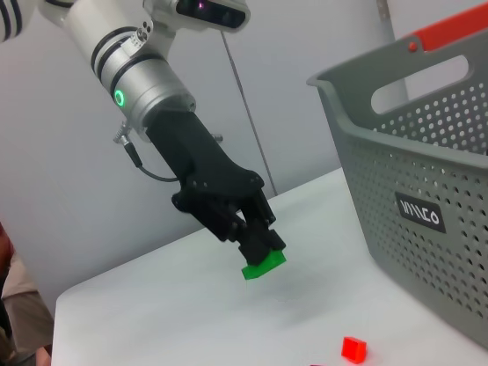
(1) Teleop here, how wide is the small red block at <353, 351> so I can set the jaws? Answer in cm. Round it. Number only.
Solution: 2
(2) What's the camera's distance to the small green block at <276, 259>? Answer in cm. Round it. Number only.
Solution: 46
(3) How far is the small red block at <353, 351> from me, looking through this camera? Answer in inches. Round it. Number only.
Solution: 17
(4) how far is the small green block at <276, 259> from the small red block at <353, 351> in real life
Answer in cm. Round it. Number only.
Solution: 10
